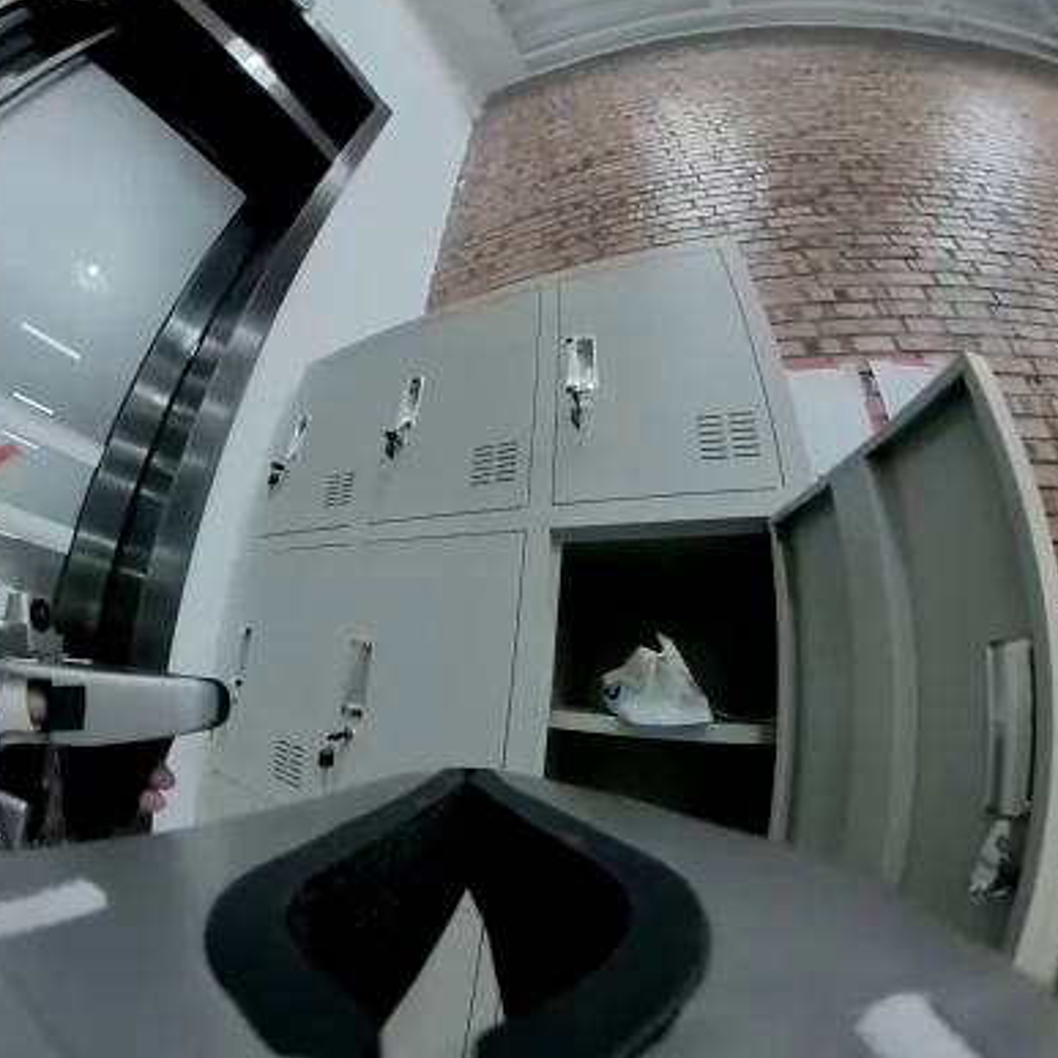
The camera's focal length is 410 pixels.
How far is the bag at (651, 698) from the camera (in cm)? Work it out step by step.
Actual span ≈ 8.7 cm
Edges: (619, 718), (690, 675)
Apparent span = √((690 - 619)² + (718 - 675)²) = 83 px
Distance from the camera = focal length × actual span / apparent span = 410 × 8.7 / 83 = 43.0 cm
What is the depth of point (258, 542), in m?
0.733
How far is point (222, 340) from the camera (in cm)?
72.2
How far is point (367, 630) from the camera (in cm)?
55.8
